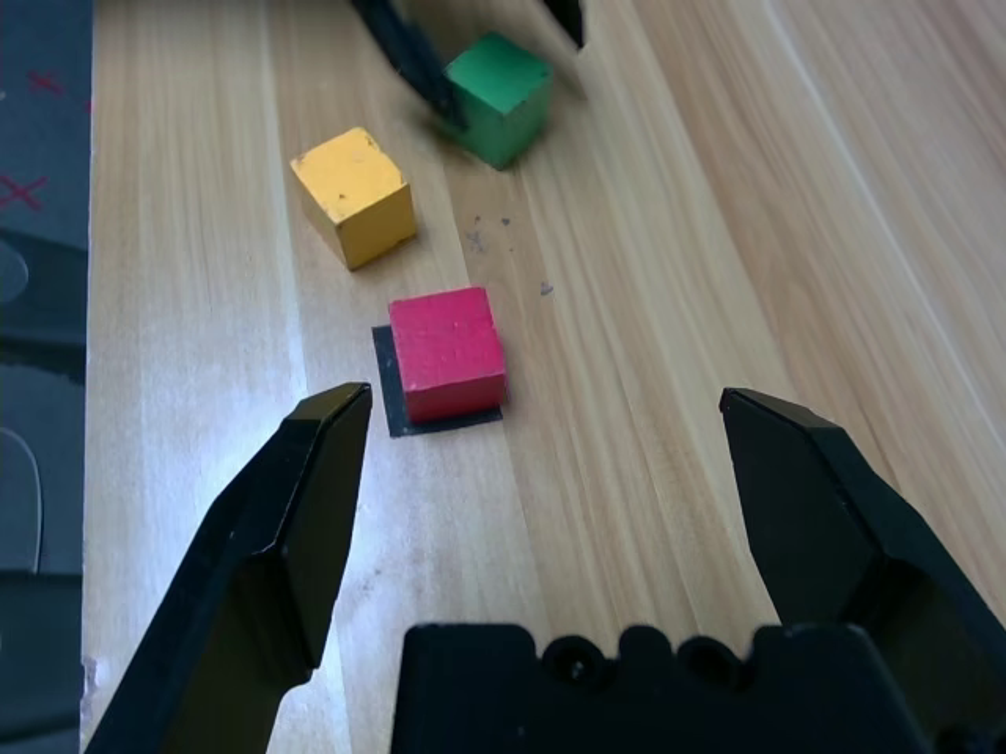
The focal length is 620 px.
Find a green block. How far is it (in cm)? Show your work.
Position in the image: (500, 82)
Endpoints: (449, 65), (540, 130)
Span in pixels = sqrt((540 - 449)**2 + (130 - 65)**2) = 112 px
True span ~ 5.8 cm
Depth = focal length * true span / span in pixels = 620 * 5.8 / 112 = 32.1 cm
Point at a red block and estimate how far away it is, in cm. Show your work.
Position in the image: (448, 349)
Endpoints: (438, 294), (460, 413)
Span in pixels = sqrt((460 - 438)**2 + (413 - 294)**2) = 121 px
True span ~ 5.2 cm
Depth = focal length * true span / span in pixels = 620 * 5.2 / 121 = 26.6 cm
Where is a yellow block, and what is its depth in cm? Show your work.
Position in the image: (354, 192)
Endpoints: (324, 143), (387, 250)
Span in pixels = sqrt((387 - 324)**2 + (250 - 143)**2) = 124 px
True span ~ 5.5 cm
Depth = focal length * true span / span in pixels = 620 * 5.5 / 124 = 27.5 cm
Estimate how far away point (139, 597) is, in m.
0.237
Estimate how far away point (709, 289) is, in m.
0.308
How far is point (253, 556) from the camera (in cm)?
7.8
